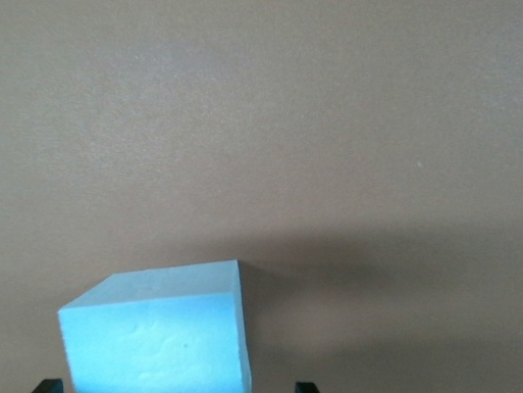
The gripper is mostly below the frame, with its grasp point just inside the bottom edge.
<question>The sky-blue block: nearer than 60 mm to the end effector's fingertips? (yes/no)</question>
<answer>yes</answer>
